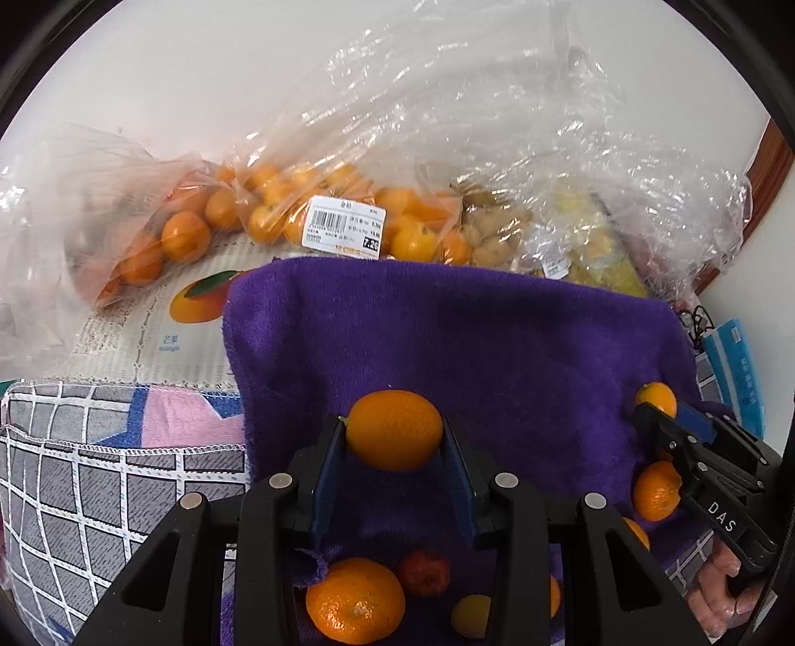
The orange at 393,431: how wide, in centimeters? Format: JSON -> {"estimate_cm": 3.5}
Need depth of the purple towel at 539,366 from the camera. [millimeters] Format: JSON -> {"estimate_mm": 183}
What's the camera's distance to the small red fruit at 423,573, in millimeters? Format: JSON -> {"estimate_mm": 102}
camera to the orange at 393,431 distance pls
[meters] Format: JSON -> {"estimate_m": 0.102}
